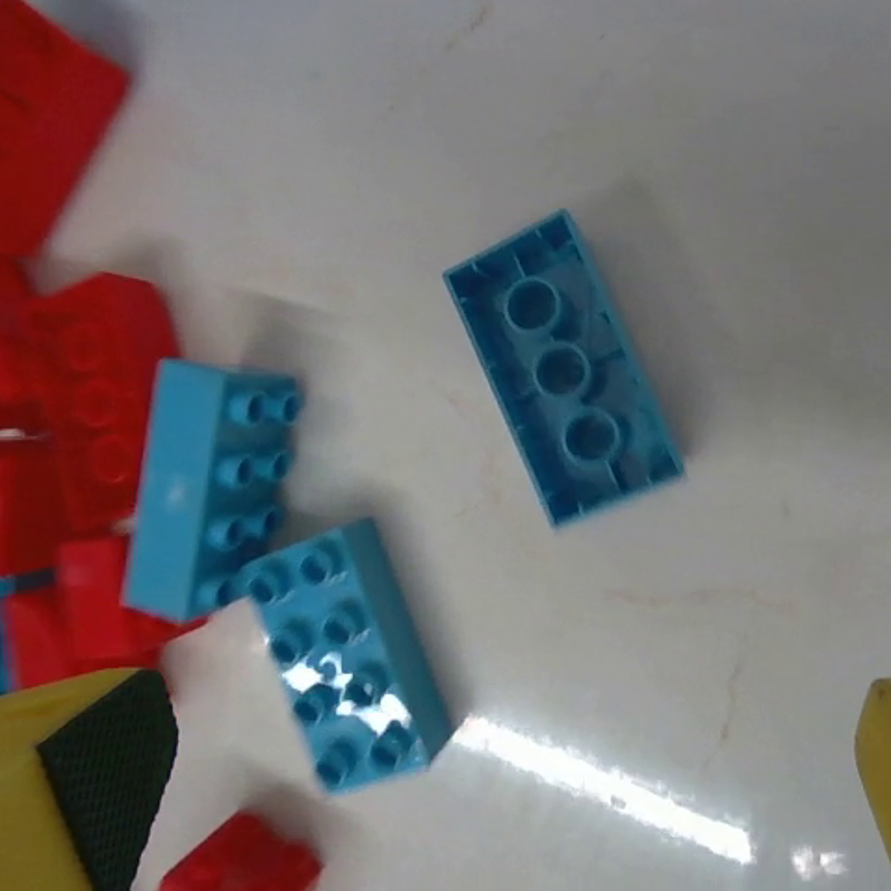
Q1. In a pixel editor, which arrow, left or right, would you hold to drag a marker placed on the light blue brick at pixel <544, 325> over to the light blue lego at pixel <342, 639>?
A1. left

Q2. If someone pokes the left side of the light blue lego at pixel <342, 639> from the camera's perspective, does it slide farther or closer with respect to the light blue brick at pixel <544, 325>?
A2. closer

